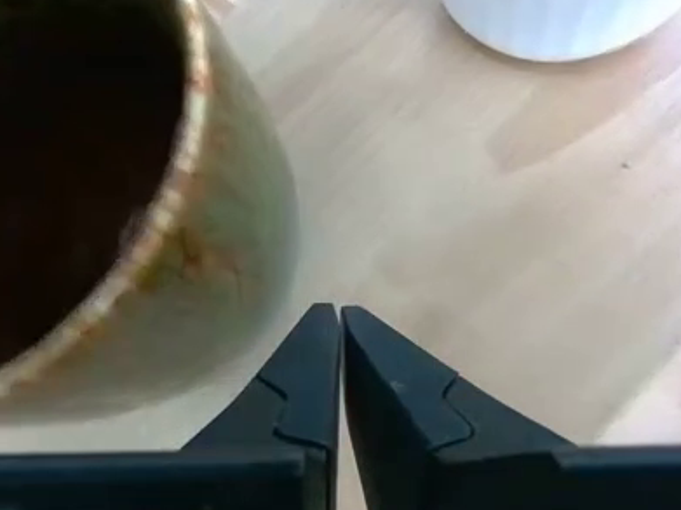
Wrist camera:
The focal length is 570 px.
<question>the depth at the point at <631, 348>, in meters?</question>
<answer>Looking through the camera, the point at <631, 348> is about 0.172 m away.</answer>
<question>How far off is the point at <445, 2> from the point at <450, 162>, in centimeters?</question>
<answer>Between the point at <450, 162> and the point at <445, 2>, the distance is 5.4 cm.</answer>
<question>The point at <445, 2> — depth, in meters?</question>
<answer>The camera is separated from the point at <445, 2> by 0.191 m.</answer>
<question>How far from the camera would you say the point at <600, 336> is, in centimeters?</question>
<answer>From the viewpoint of this photo, the point at <600, 336> is 17.4 cm away.</answer>
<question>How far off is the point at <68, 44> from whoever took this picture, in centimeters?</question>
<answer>The camera is separated from the point at <68, 44> by 11.8 cm.</answer>
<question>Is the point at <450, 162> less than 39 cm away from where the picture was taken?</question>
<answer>Yes</answer>
